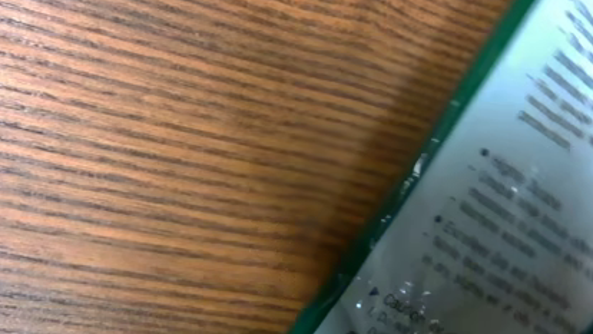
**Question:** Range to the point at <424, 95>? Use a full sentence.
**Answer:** The point at <424, 95> lies at roughly 0.096 metres from the camera.

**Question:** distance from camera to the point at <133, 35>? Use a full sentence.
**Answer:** Seen from the camera, the point at <133, 35> lies at a depth of 0.085 metres.

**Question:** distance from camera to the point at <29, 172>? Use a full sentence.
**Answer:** The distance from the camera to the point at <29, 172> comes out to 0.084 metres.

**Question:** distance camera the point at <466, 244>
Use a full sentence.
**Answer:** The estimated depth of the point at <466, 244> from the camera is 0.100 metres.

